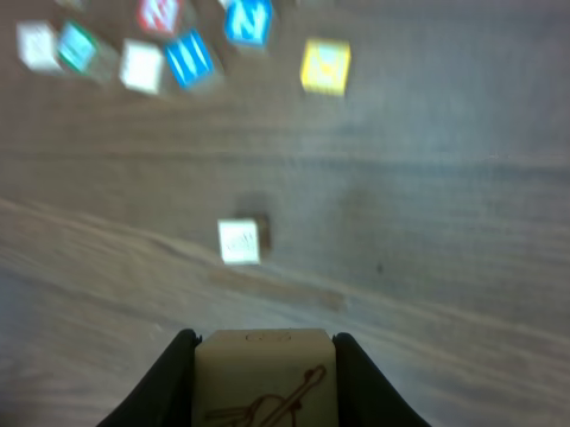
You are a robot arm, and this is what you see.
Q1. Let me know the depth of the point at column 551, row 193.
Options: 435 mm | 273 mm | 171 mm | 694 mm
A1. 273 mm

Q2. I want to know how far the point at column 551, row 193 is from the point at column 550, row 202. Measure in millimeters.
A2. 6 mm

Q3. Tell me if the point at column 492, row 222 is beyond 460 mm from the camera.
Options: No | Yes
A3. No

